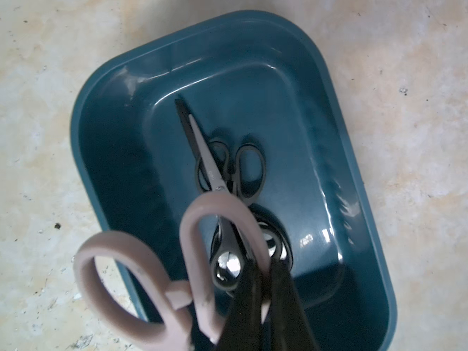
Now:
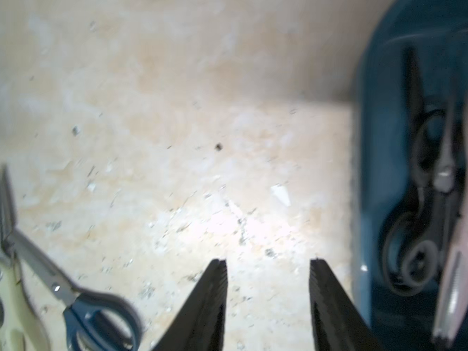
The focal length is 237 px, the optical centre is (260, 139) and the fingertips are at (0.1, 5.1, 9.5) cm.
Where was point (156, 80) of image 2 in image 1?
out of view
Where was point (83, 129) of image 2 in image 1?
out of view
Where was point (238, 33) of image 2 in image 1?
[42, 129]
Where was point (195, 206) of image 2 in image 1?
[56, 282]
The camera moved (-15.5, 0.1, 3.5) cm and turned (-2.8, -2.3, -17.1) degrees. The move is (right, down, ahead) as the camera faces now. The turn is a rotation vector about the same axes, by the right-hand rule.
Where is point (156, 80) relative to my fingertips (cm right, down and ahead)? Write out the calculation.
Same point in image 1: out of view, so can't triangulate
Estimated depth ≈ 18.6 cm
Right of the camera ≈ -8.2 cm
Down from the camera ≈ -4.3 cm
Offset = (right, down, depth) - fingertips = (-8.2, -4.3, 18.6) - (0.1, 5.1, 9.5) = (-8.3, -9.4, 9.1) cm
Between the fingers? no
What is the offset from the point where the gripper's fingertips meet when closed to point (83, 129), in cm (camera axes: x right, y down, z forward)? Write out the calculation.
Same point in image 1: out of view, so can't triangulate
Estimated depth ≈ 19.6 cm
Right of the camera ≈ -14.8 cm
Down from the camera ≈ -0.7 cm
Offset = (right, down, depth) - fingertips = (-14.8, -0.7, 19.6) - (0.1, 5.1, 9.5) = (-14.9, -5.8, 10.1) cm
Between the fingers? no
